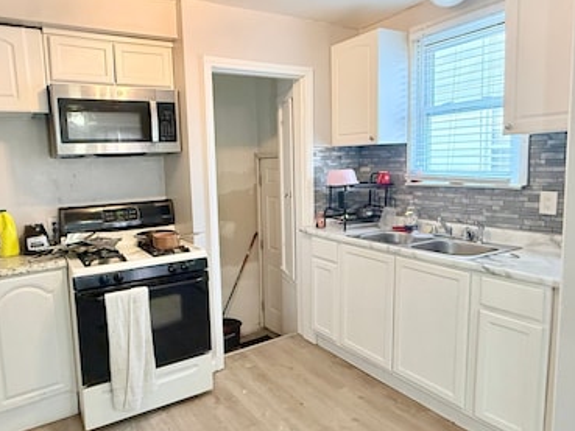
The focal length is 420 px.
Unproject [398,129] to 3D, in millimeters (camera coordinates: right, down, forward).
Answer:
(757, -607, 3028)

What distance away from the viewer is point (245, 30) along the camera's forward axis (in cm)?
277

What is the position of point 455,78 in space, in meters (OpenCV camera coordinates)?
(1.08, -0.90, 2.84)

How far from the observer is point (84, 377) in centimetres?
209

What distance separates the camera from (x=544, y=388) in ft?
6.31

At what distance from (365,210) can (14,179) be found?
8.15ft

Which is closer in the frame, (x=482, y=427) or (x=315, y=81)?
(x=482, y=427)

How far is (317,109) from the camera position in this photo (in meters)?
3.20

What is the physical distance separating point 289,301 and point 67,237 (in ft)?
6.15

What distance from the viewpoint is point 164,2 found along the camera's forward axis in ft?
8.26

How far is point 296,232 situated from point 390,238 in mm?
724

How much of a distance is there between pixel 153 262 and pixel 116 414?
0.86 m

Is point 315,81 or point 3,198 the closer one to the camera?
point 3,198

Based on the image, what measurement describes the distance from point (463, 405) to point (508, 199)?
1.19m

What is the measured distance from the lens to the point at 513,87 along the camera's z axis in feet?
7.14

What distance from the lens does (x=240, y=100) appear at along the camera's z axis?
12.2 ft

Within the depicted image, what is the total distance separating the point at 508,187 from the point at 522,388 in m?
1.12

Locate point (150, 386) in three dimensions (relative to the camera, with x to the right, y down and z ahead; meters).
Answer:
(-0.77, 0.95, 2.25)

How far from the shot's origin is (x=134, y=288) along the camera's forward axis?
2158 mm

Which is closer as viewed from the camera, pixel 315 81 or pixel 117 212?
pixel 117 212

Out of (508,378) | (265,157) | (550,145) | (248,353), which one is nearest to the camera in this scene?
(508,378)

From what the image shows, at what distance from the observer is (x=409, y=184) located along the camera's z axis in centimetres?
316

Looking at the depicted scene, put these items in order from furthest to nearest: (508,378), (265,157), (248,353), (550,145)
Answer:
(265,157), (248,353), (550,145), (508,378)
